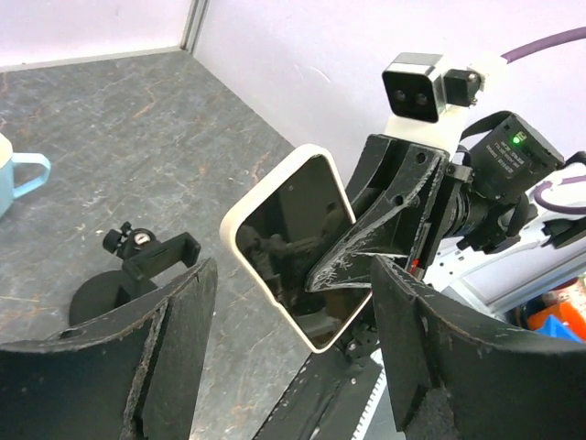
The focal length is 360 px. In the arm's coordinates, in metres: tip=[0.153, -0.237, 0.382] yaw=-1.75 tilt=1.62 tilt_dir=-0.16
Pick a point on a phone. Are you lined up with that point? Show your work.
Phone: at (291, 217)
Spot straight below the gripper: below the picture
Gap right in the picture ≈ 0.007 m
Gap up in the picture ≈ 0.047 m
Picture right, in the arm's axes = (cos(yaw), sin(yaw)) = (cos(-1.75), sin(-1.75)) = (-0.178, -0.984)
Picture up, in the arm's axes = (-sin(yaw), cos(yaw)) = (0.984, -0.178)
Move = gap right × picture right + gap up × picture up = 0.007 × (-0.178, -0.984) + 0.047 × (0.984, -0.178) = (0.045, -0.015) m
Goal = tip + move = (0.153, -0.237) + (0.045, -0.015) = (0.198, -0.252) m
Distance to move = √(0.045² + (-0.015)²) = 0.047 m
Lined up (within 0.02 m)? 0.047 ≥ 0.02, so no
